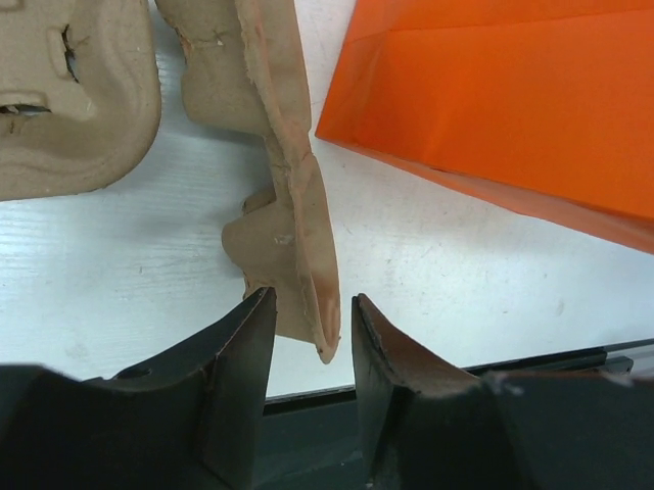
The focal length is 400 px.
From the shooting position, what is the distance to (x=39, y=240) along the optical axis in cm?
20.2

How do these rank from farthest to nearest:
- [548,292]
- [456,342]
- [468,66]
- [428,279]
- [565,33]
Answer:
[548,292] → [456,342] → [428,279] → [468,66] → [565,33]

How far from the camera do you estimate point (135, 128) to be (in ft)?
0.494

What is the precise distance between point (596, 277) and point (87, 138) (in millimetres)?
487

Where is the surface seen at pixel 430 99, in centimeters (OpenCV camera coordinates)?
(4.4, -6.2, 16.6)

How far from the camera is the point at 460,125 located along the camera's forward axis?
0.152 meters

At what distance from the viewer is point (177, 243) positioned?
0.761ft

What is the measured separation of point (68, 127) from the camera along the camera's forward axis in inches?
6.52

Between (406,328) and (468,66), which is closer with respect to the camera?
(468,66)

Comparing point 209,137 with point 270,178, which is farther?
point 270,178

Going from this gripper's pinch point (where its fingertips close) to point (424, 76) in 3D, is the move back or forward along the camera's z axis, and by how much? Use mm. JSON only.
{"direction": "forward", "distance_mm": 22}

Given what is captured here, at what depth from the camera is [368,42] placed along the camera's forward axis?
211 mm

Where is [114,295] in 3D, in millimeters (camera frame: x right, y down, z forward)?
(-119, 26, 226)

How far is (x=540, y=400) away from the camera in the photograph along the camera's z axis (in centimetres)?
3.2

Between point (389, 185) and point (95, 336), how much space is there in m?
0.208

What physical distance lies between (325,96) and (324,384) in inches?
8.30

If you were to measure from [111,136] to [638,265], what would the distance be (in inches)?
21.79

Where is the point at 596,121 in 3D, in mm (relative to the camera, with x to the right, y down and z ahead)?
(80, -37, 116)

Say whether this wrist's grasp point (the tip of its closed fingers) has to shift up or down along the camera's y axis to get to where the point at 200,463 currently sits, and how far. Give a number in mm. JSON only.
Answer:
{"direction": "down", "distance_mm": 20}

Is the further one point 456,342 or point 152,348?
point 456,342

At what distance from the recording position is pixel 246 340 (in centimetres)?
9.8

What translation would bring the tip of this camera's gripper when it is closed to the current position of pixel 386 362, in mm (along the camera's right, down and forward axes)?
(17, 5, -70)

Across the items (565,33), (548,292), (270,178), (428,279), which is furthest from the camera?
(548,292)

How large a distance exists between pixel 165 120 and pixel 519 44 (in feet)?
0.551

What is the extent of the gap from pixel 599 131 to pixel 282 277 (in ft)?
0.444

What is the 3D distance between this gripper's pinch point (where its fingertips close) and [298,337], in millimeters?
59

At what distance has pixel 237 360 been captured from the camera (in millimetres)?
89
